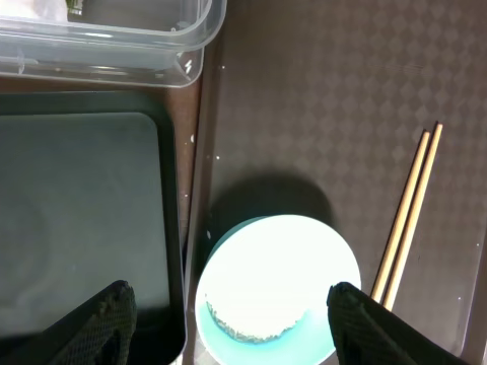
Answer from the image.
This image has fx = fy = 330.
* **fingertip plane to the black tray seen at (40, 181):** 0.13 meters
* **fingertip advance needed to reach the chopstick seen at (416, 206):** 0.19 meters
* **required lateral move for the black tray seen at (40, 181):** left
